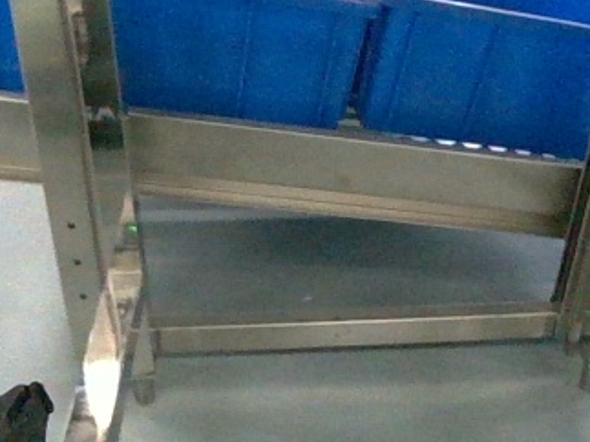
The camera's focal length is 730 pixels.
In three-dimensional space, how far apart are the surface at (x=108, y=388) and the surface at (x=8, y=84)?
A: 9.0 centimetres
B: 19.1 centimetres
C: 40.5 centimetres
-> C
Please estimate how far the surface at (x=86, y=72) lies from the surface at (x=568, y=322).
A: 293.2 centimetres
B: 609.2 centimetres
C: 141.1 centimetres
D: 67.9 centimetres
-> D
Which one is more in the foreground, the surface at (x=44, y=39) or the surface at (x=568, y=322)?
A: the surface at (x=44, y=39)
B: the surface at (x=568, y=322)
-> A
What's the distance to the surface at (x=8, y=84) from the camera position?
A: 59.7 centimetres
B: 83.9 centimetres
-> B
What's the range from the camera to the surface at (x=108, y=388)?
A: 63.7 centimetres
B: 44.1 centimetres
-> A
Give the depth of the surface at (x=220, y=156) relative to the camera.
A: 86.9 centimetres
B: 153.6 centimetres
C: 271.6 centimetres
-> A
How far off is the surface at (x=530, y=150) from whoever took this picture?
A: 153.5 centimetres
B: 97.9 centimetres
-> B
